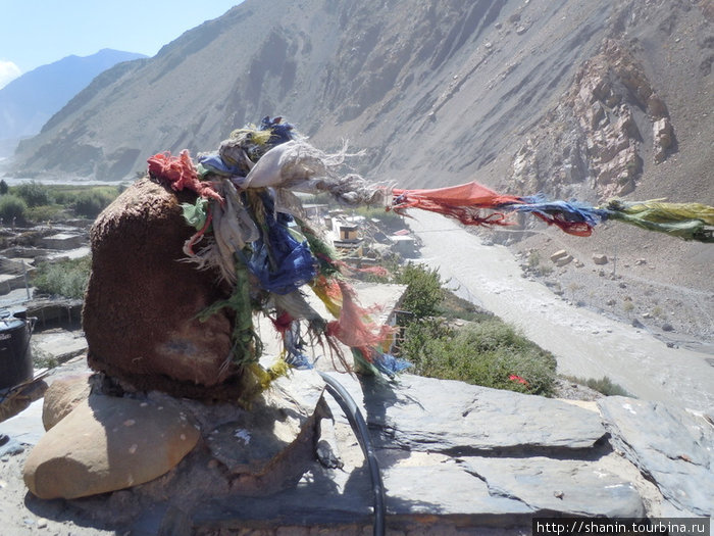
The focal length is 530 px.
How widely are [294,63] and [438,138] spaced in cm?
3682

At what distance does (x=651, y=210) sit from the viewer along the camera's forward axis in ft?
7.97

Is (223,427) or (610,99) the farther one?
(610,99)

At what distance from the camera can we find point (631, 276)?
2398 centimetres

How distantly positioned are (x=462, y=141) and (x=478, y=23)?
2013cm

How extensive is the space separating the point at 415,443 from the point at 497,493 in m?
0.60

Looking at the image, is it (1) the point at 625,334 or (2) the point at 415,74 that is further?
(2) the point at 415,74

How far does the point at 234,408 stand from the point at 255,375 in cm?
24

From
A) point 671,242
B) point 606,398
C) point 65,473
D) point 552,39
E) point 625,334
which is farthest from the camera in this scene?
point 552,39

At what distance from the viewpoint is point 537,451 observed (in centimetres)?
313

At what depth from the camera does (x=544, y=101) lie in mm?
38031

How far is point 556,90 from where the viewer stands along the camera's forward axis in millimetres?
37594

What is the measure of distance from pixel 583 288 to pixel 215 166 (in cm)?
2407

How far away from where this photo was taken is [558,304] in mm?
22656

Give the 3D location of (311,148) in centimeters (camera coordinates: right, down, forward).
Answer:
(-22, -59, 258)

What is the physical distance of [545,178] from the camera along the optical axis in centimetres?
3238

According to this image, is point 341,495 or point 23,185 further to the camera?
point 23,185

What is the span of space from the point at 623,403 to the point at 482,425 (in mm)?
1043

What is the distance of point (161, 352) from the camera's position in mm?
2703

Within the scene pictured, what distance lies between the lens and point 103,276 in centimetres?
270

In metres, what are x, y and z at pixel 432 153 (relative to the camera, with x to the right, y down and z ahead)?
(6.34, -9.53, 43.91)

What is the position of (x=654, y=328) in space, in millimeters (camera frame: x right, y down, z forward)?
(11171, 2261, 19781)

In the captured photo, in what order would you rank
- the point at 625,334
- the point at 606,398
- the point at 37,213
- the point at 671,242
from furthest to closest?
1. the point at 37,213
2. the point at 671,242
3. the point at 625,334
4. the point at 606,398
